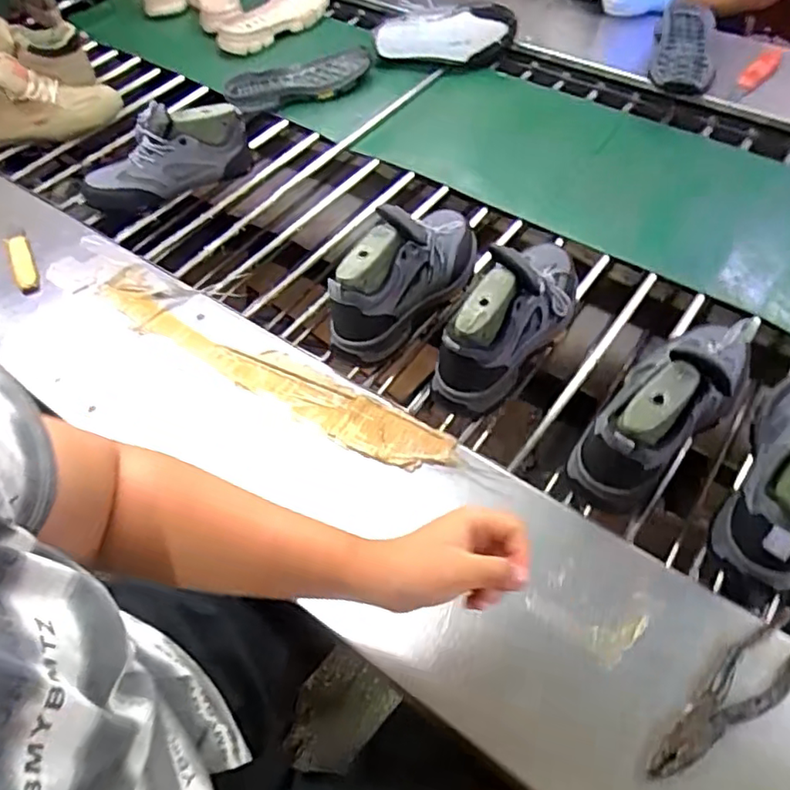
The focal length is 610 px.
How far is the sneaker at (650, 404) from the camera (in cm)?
66.1
